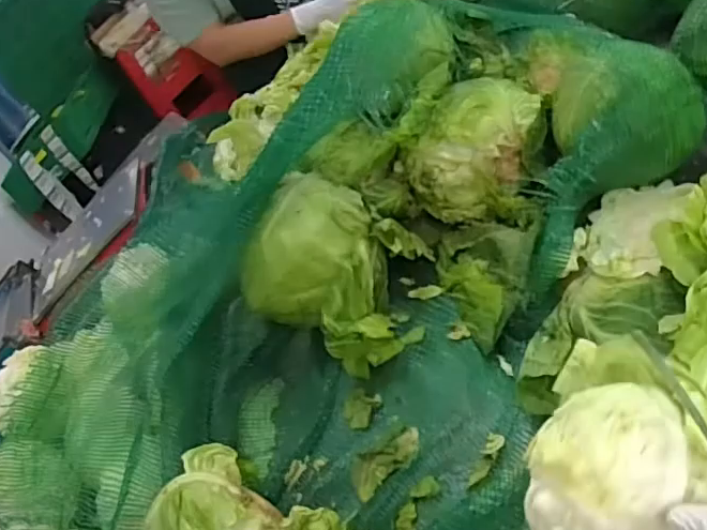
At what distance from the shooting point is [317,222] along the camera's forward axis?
2.289 feet

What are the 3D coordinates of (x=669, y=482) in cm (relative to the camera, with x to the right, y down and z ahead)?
(18.4, 12.8, 33.9)

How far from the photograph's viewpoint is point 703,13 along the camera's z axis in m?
0.588

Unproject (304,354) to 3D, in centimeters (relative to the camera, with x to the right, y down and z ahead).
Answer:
(-5.8, 9.9, 76.9)

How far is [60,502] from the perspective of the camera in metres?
0.729

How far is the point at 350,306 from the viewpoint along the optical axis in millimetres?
670

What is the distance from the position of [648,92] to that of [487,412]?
13.30 inches

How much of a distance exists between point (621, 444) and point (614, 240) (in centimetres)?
30.1

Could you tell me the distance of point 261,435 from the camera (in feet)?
2.452

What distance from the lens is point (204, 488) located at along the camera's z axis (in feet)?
1.833

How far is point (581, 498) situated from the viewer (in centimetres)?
35.9

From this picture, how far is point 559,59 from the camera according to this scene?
715mm

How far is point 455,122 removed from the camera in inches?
26.32

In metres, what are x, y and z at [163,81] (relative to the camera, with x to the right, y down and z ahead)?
(-0.960, -0.869, 2.949)
